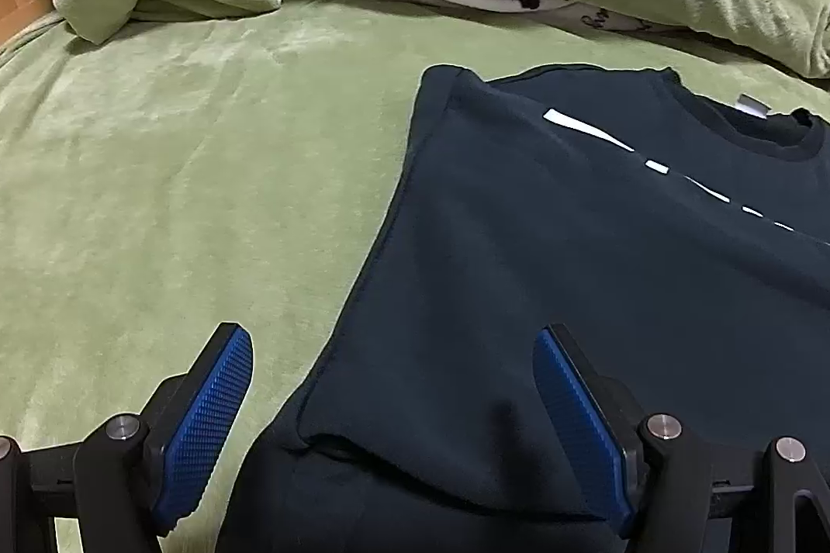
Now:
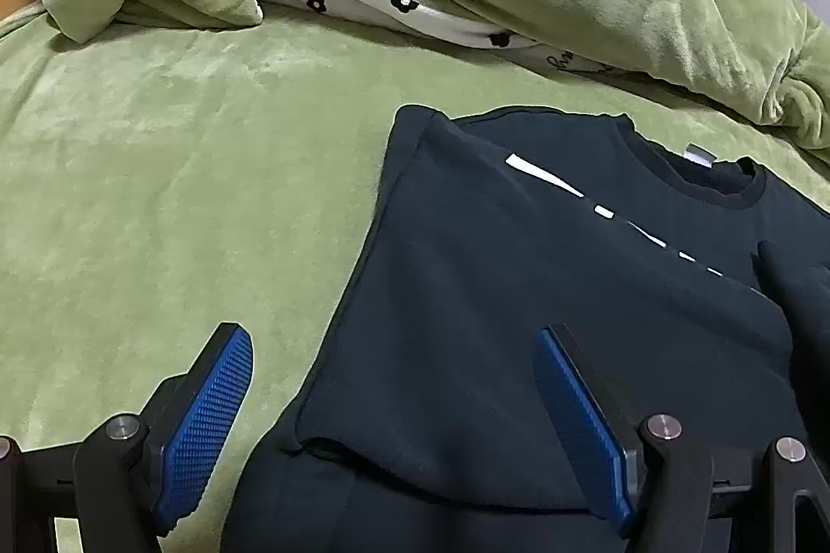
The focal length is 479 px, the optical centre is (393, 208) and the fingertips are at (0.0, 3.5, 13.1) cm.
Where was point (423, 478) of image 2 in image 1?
[445, 477]
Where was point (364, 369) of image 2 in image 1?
[382, 350]
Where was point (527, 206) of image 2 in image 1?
[569, 161]
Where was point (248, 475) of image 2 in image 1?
[247, 474]
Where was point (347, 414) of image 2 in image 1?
[360, 404]
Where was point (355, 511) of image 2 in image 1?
[371, 515]
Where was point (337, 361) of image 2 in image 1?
[350, 345]
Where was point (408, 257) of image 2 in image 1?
[436, 221]
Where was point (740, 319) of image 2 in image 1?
[811, 276]
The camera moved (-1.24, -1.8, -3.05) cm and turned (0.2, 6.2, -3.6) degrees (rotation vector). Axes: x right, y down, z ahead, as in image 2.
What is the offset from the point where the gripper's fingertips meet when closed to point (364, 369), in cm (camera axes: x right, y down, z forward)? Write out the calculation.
Same point in image 1: (382, 350)
Lens distortion: small
With the camera's turn undone = (382, 350) rotated by (-0.2, -6.2, 3.6) degrees = (321, 351)
Parallax in x = 321 - 364 = -43 px
Pixels from centre = 321 - 393 = -72 px
Depth = (focal length × move right - pixels from centre × move ahead) / parallax = (479 × (-1.24) - (-72) × (-3.05)) / (-43) = (-593.96 - 219.6) / (-43) = -813.56 / (-43) = 18.9 cm
Right of the camera ≈ -1.2 cm
Down from the camera ≈ 6.6 cm
From the fingertips = (right, down, depth) - fingertips = (-1.2, 6.6, 18.9) - (0.0, 3.5, 13.1) = (-1.2, 3.1, 5.8) cm
Would closing now pinch that exact spot? no
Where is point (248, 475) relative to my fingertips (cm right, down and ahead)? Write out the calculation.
Same point in image 1: (247, 474)
Lens distortion: noticeable, but triangulation still works here
With the camera's turn undone = (247, 474) rotated by (-0.2, -6.2, 3.6) degrees = (170, 476)
Parallax in x = 170 - 248 = -78 px
Pixels from centre = 170 - 393 = -223 px
Depth = (focal length × move right - pixels from centre × move ahead) / parallax = (479 × (-1.24) - (-223) × (-3.05)) / (-78) = (-593.96 - 680.15) / (-78) = -1274.11 / (-78) = 16.3 cm
Right of the camera ≈ -5.8 cm
Down from the camera ≈ 10.7 cm
From the fingertips = (right, down, depth) - fingertips = (-5.8, 10.7, 16.3) - (0.0, 3.5, 13.1) = (-5.8, 7.2, 3.2) cm
Would closing now pinch that exact spot? no
